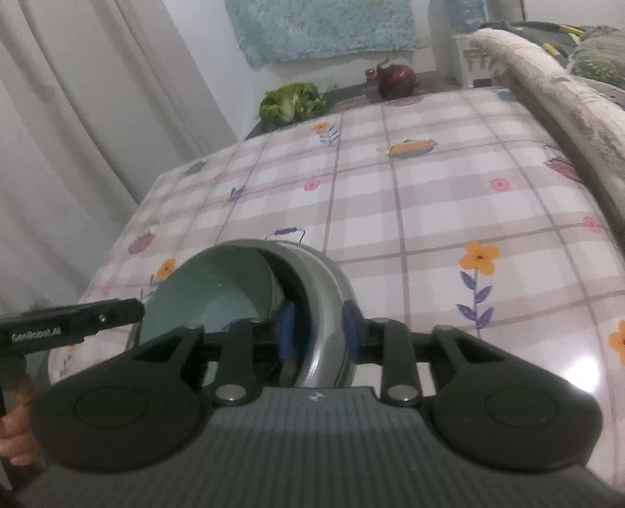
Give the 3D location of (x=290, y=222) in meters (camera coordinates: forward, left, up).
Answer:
(0.326, 0.029, 0.017)

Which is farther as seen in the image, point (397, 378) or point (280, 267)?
point (280, 267)

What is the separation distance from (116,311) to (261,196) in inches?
10.42

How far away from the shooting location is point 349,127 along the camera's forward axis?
0.450m

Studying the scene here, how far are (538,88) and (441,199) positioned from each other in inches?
11.57

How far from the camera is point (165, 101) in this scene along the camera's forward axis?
1464 millimetres

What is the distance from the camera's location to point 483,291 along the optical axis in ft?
0.613

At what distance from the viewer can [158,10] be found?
1.106 meters

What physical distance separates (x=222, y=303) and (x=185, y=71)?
1745mm

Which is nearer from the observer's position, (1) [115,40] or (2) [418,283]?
(2) [418,283]

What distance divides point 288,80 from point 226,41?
1.820ft

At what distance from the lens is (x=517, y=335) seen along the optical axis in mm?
154

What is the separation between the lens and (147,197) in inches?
23.22

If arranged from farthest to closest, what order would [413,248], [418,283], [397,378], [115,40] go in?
1. [115,40]
2. [413,248]
3. [418,283]
4. [397,378]

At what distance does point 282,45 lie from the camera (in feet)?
5.607

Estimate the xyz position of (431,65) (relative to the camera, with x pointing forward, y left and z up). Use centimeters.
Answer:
(164.9, -78.9, 118.6)

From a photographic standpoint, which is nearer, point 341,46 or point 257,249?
point 257,249

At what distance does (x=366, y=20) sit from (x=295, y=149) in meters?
1.690

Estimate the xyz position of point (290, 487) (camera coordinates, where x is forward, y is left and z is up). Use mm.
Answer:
(32, 4, -38)

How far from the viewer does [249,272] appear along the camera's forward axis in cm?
19.3

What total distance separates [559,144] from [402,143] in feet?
0.738

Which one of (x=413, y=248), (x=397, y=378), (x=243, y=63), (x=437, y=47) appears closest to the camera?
(x=397, y=378)

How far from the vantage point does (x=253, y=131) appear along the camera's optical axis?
760 mm
